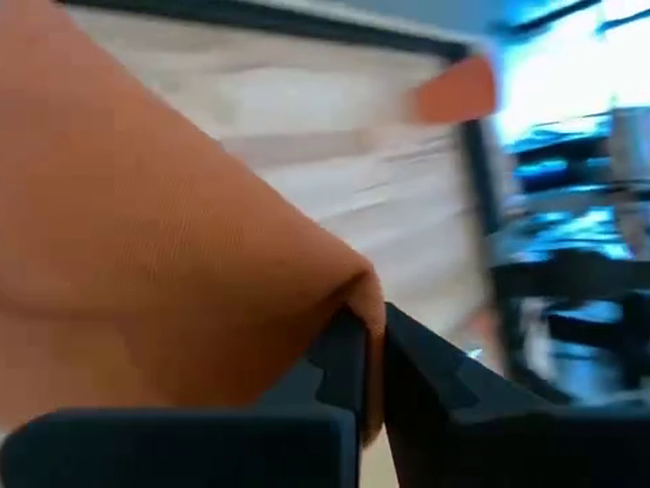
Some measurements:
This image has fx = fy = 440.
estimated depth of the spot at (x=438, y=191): 64.1 centimeters
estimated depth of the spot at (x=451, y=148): 68.0 centimeters
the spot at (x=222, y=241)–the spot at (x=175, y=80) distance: 30.1 centimeters
